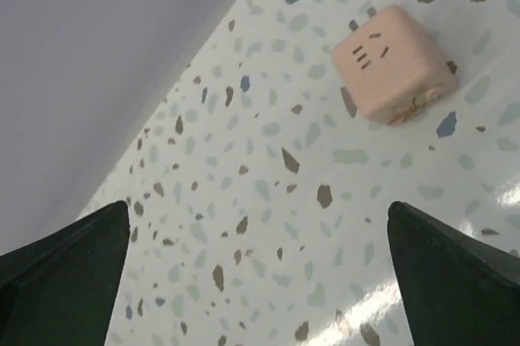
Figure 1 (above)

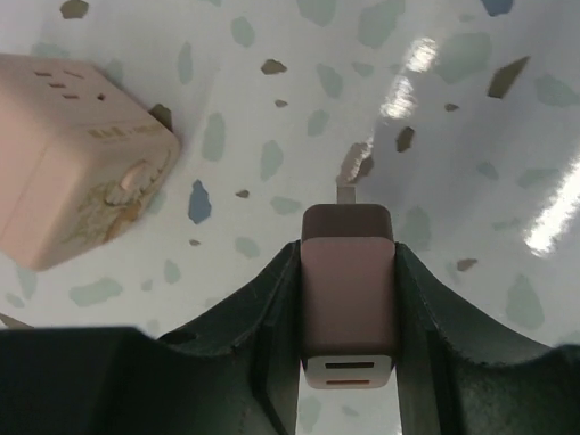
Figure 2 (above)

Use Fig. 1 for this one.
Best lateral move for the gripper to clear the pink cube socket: left.
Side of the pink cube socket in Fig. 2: left.
